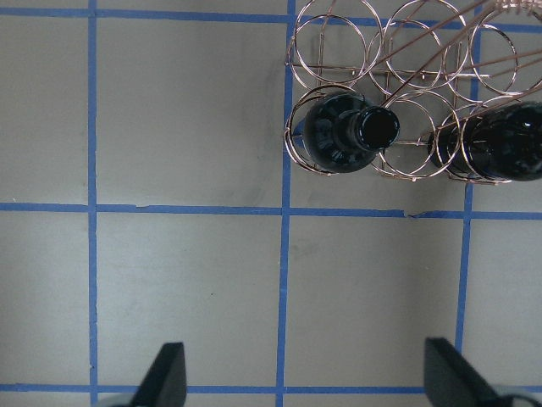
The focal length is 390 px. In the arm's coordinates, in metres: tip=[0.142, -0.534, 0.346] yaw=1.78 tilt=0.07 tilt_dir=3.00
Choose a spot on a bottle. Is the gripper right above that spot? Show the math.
Bottle: pixel (347, 129)
Going straight down, the gripper lands at: (276, 242)
Gap right in the picture: about 0.044 m
Gap up in the picture: about 0.106 m
Picture right, in the arm's axes = (cos(yaw), sin(yaw)) = (cos(1.78), sin(1.78)) = (-0.208, 0.978)
Picture up, in the arm's axes = (-sin(yaw), cos(yaw)) = (-0.978, -0.208)
Move = gap right * picture right + gap up * picture up = 0.044 * (-0.208, 0.978) + 0.106 * (-0.978, -0.208) = (-0.113, 0.021) m
Goal = tip + move = (0.142, -0.534) + (-0.113, 0.021) = (0.029, -0.513) m
Distance to move = sqrt((-0.113)^2 + 0.021^2) = 0.115 m
Lined up (within 0.02 m)? 0.115 >= 0.02, so no
